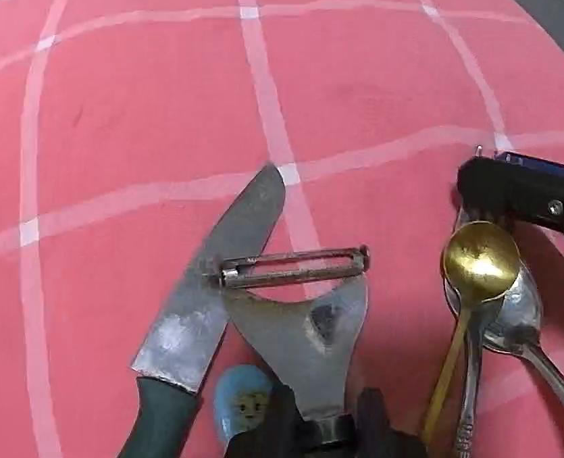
Q: Depth-wise, how much farther is the point at (x=381, y=42) than the point at (x=256, y=175)? Give it in cm.
A: 3.5
Q: how far the point at (x=402, y=124) from the point at (x=52, y=45)
Give it in cm.
A: 17.8
Q: Camera-to-point at (x=452, y=27) range? Give it in cm.
A: 20.8
Q: How far into the scene is the point at (x=534, y=95), counting from the camera? Give it in cm.
A: 18.9
Q: What's the z-distance of the point at (x=562, y=221) from the camera? Give it in cm.
A: 10.3
Q: Need depth of the point at (x=52, y=45) from the camera. Give it in cm.
A: 17.7
Q: What's the z-distance of the point at (x=402, y=124) from the camera? Give it in cm.
A: 17.3
